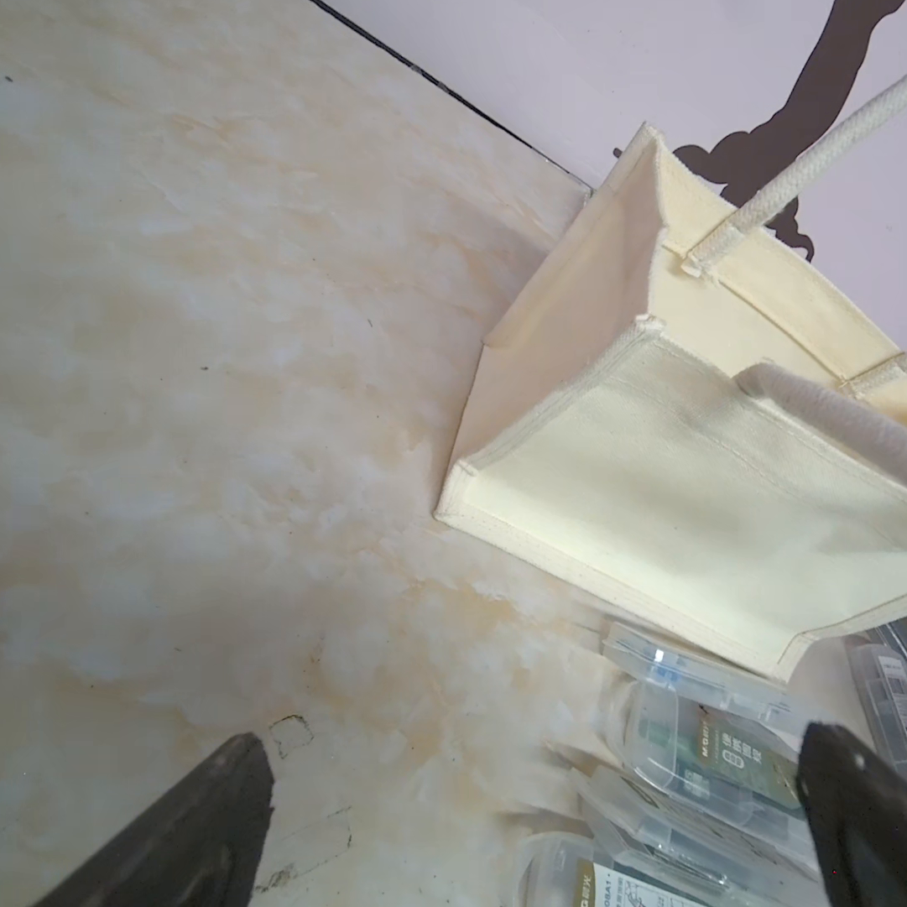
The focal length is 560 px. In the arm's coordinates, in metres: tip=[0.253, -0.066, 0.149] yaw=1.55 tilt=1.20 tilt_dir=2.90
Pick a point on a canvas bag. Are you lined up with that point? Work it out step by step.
Canvas bag: at (743, 510)
Where the gripper would land if it went straight down: (329, 849)
Offset right in the picture ≈ 0.126 m
Offset up in the picture ≈ 0.110 m
Picture right, in the arm's axes = (cos(yaw), sin(yaw)) = (cos(1.55), sin(1.55)) = (0.021, 1.000)
Picture up, in the arm's axes = (-sin(yaw), cos(yaw)) = (-1.000, 0.021)
Move = offset right × picture right + offset up × picture up = 0.126 × (0.021, 1.000) + 0.110 × (-1.000, 0.021) = (-0.107, 0.128) m
Goal = tip + move = (0.253, -0.066) + (-0.107, 0.128) = (0.146, 0.062) m
Distance to move = √((-0.107)² + 0.128²) = 0.167 m
Lined up (within 0.02 m)? 0.167 ≥ 0.02, so no
